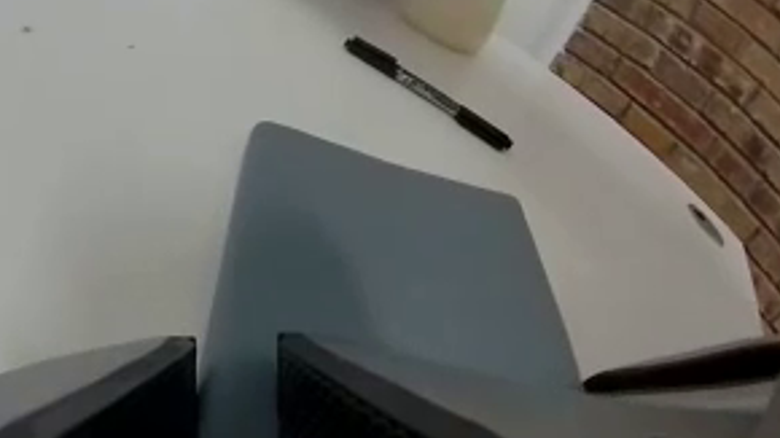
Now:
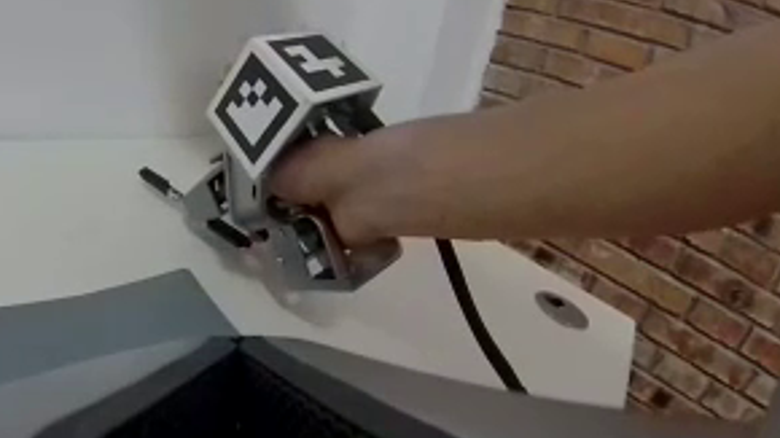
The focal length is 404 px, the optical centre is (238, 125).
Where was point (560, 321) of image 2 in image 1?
[707, 233]
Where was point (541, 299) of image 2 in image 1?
[691, 209]
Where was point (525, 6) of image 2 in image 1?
out of view
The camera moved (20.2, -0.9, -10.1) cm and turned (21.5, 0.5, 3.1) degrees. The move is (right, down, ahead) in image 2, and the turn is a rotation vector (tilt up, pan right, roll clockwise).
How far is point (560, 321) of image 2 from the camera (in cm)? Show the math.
Same point in image 1: (707, 233)
Lens distortion: too large to triangulate
Estimated depth ≈ 33.8 cm
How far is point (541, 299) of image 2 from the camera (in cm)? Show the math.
Same point in image 1: (691, 209)
Lens distortion: too large to triangulate
Estimated depth ≈ 37.3 cm
